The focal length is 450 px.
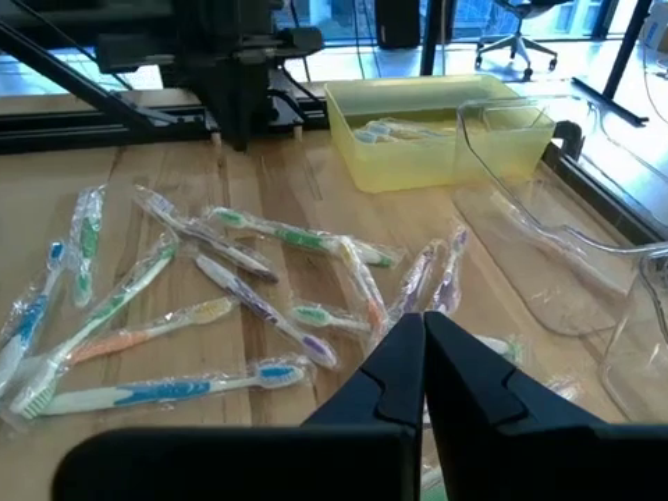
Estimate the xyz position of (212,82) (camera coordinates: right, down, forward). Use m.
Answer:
(-0.100, -0.139, 0.386)

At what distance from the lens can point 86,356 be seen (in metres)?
0.35

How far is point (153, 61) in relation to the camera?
1.194 feet

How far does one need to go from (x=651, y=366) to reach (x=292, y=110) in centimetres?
51.3

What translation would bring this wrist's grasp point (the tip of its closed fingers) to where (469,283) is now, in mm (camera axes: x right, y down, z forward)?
(101, 12, 294)

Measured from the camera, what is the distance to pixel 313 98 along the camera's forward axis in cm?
65.2

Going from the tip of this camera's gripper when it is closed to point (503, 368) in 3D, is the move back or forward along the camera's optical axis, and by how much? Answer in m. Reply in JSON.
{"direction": "back", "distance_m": 0.036}

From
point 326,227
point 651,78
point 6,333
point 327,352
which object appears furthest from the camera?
point 651,78

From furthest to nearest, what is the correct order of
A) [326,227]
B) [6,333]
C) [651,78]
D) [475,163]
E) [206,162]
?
[651,78], [206,162], [475,163], [326,227], [6,333]

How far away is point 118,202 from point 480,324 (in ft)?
1.28

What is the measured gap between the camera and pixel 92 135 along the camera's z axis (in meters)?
0.59

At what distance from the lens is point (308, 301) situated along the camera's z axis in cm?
38.7

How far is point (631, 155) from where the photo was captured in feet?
7.39

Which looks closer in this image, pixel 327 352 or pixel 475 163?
pixel 327 352

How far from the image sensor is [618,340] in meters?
0.34

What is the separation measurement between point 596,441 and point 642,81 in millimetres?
4033

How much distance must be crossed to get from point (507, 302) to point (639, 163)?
235.3cm

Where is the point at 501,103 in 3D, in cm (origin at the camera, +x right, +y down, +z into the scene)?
(23.5, -20.6, 60.5)

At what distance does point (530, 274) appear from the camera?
0.41m

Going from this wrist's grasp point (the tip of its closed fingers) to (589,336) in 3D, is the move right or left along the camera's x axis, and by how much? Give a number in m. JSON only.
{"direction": "right", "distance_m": 0.188}

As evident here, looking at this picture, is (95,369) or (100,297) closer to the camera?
(95,369)

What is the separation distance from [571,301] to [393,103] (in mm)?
389

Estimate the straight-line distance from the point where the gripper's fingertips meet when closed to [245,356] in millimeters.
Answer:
260

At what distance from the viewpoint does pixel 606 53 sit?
351.7cm

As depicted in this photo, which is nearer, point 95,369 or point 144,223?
point 95,369

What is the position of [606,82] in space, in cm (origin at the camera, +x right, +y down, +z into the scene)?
(195.0, -120.7, 300.5)

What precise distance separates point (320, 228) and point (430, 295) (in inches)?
5.53
